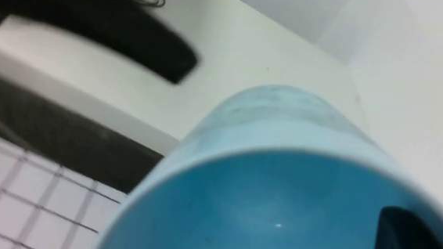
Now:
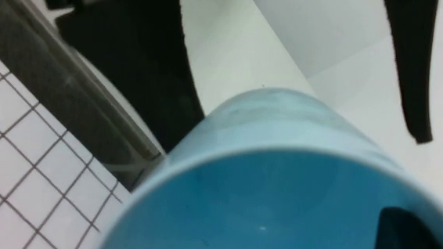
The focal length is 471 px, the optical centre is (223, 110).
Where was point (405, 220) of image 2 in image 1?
on the gripper
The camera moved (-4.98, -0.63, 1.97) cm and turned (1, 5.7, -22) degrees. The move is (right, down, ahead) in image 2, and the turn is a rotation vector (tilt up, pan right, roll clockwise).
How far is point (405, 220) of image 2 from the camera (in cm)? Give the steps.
Same point in image 1: it moves with the camera, so can't triangulate
Depth ≈ 10.3 cm
